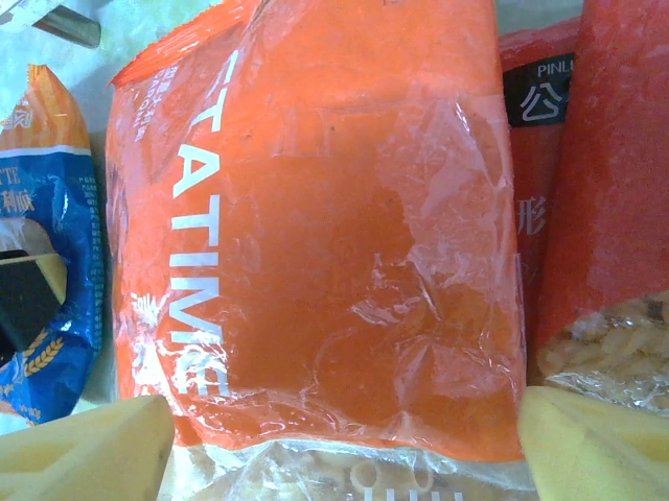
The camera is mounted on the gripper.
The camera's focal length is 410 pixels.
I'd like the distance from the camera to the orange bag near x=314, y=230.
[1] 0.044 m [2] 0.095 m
2
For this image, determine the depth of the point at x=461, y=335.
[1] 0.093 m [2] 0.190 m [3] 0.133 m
1
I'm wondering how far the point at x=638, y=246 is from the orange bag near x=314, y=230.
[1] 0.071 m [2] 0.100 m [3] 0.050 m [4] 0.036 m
1
